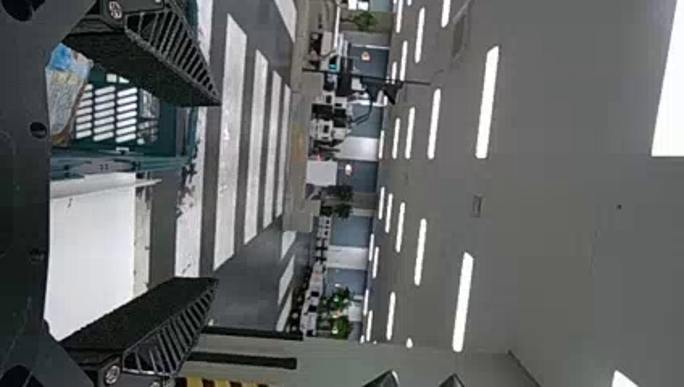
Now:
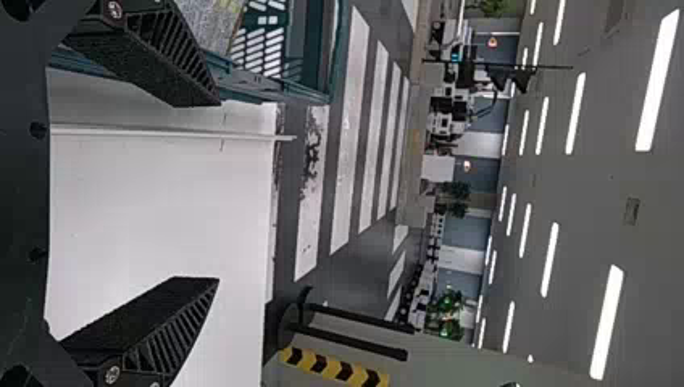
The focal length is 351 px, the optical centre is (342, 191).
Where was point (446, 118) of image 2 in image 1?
[327, 125]
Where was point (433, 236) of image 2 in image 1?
[320, 237]
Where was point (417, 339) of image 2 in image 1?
[306, 344]
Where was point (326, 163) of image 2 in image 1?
[205, 174]
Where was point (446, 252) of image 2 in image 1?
[333, 252]
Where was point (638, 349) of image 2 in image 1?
[484, 320]
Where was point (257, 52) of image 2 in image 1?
[107, 110]
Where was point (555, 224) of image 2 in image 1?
[423, 220]
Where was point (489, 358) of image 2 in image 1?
[373, 351]
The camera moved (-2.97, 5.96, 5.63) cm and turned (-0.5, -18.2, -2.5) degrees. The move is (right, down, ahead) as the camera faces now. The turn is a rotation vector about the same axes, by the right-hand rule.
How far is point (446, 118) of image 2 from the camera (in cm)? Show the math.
In image 1: (327, 125)
Lens distortion: small
With the camera's turn undone = (327, 125) rotated by (0.5, 18.2, 2.5) degrees = (444, 121)
Parallax in y = 121 - 118 = 3 px, too small to triangulate
Depth ≈ 865.3 cm
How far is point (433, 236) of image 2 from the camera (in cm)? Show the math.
In image 1: (320, 237)
Lens distortion: small
With the camera's turn undone = (320, 237) rotated by (0.5, 18.2, 2.5) degrees = (431, 237)
Parallax in x = 431 - 433 = -2 px, too small to triangulate
Depth ≈ 1391.3 cm
